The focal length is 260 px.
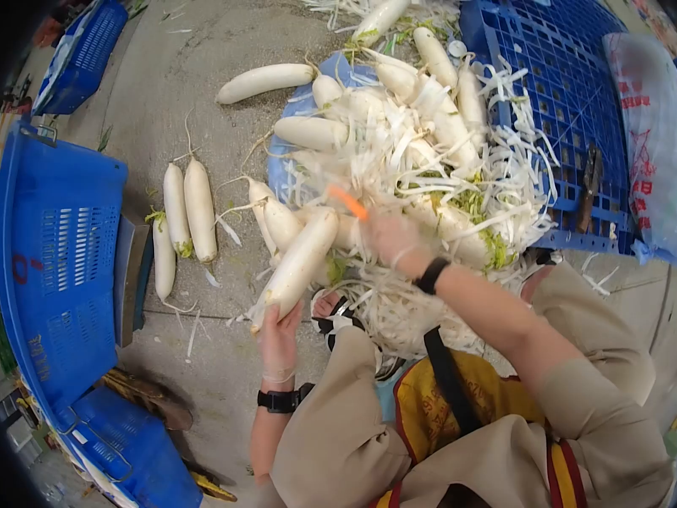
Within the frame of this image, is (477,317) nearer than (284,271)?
Yes

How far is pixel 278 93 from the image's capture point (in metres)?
0.55

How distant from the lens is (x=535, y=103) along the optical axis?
0.37 meters

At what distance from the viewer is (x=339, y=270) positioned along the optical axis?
0.52 metres

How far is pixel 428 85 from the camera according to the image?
14.80 inches

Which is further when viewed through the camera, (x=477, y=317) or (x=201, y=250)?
(x=201, y=250)

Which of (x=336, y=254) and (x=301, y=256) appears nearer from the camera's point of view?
(x=301, y=256)

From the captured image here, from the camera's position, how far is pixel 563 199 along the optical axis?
1.262 ft

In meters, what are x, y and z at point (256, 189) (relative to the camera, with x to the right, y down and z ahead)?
(-0.181, -0.140, 0.536)

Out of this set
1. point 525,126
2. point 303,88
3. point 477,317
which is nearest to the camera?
point 477,317

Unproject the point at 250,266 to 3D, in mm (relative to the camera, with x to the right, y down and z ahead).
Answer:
(-213, 30, 606)

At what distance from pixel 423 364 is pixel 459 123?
0.44 m

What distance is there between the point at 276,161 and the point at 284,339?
0.36 m

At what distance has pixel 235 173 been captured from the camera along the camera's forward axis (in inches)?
22.86

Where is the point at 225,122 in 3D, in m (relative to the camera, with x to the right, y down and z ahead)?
(-0.300, -0.338, 0.566)

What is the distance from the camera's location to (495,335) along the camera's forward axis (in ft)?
0.88

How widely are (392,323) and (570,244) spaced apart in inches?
17.57

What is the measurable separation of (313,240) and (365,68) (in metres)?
0.43

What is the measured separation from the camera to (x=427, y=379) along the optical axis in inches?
14.43

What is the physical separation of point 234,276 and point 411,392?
48.0 centimetres

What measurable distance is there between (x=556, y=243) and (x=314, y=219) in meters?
0.50

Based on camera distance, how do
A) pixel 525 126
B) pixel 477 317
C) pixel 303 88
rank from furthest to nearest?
1. pixel 303 88
2. pixel 525 126
3. pixel 477 317

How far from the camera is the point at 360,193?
49.1cm
